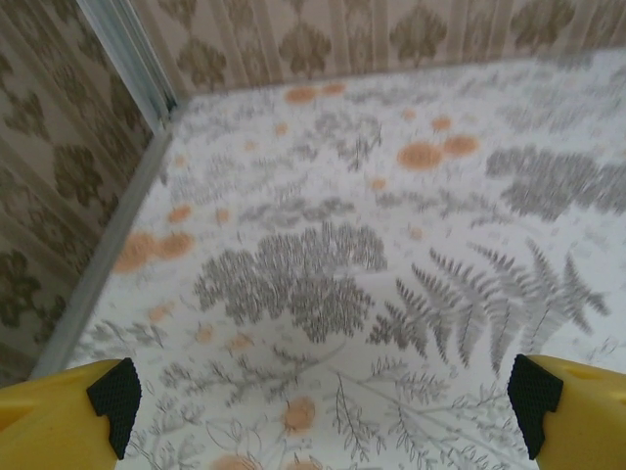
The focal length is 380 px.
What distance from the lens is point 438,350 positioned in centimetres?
24.8

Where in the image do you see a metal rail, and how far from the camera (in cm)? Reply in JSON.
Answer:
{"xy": [108, 245], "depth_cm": 39.6}

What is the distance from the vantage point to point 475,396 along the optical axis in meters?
0.227

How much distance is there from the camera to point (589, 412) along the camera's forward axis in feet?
0.223

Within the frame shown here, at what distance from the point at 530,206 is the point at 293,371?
0.227m

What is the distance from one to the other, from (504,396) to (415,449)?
0.204 feet

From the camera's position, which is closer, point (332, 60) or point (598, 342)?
point (598, 342)

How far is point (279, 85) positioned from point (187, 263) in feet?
0.984

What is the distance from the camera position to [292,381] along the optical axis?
250 millimetres

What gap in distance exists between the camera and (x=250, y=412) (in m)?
0.242

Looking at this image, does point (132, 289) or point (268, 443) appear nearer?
point (268, 443)

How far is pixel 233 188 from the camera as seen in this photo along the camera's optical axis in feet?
1.241

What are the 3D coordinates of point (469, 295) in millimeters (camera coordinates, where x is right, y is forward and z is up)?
(108, 268, -42)

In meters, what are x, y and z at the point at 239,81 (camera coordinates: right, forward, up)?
(-0.108, 0.530, 0.214)

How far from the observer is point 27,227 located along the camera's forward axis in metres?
0.346

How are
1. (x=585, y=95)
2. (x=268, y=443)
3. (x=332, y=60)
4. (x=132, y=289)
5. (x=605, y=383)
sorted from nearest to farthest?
(x=605, y=383)
(x=268, y=443)
(x=132, y=289)
(x=585, y=95)
(x=332, y=60)

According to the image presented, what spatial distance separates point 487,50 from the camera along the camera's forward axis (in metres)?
0.475

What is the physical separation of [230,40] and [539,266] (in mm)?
441
